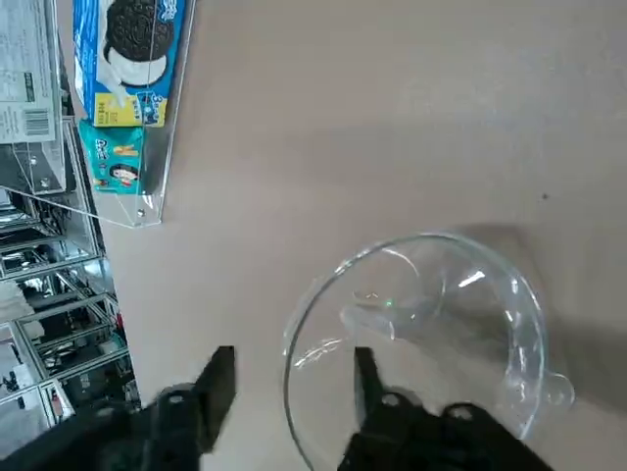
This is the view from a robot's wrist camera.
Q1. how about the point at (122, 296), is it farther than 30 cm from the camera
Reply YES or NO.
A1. YES

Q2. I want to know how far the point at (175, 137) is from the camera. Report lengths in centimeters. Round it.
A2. 37 cm

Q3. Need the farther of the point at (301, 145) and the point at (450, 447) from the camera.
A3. The point at (301, 145)

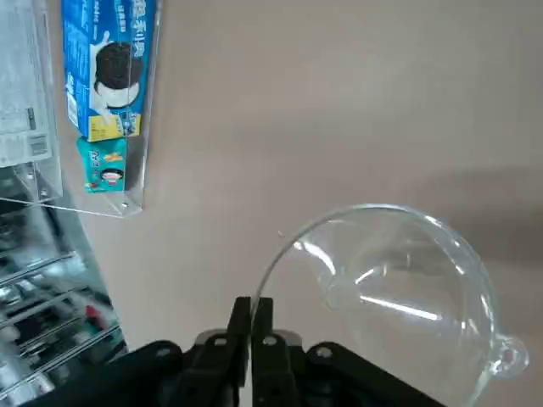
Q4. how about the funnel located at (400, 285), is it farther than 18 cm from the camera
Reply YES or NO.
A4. YES

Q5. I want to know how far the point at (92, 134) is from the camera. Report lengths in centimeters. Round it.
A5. 37 cm

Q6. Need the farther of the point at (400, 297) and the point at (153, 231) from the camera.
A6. The point at (153, 231)

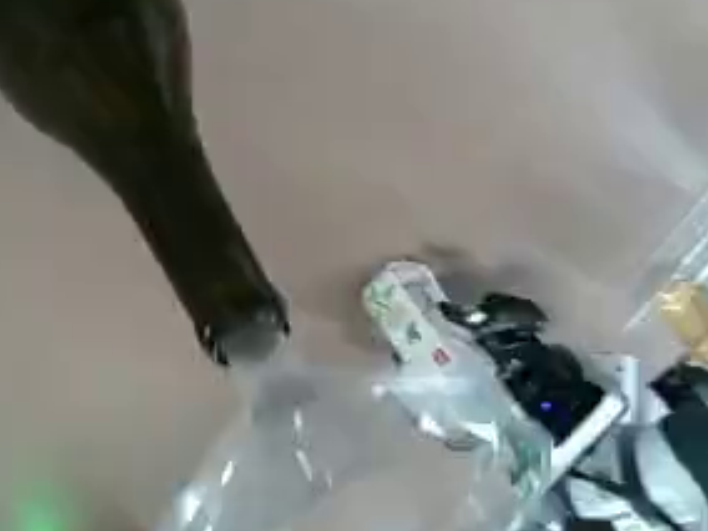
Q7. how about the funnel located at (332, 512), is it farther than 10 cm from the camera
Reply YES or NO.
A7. YES

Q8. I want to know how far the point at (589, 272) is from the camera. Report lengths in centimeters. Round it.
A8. 109 cm

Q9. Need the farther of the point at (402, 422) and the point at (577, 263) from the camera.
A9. The point at (577, 263)

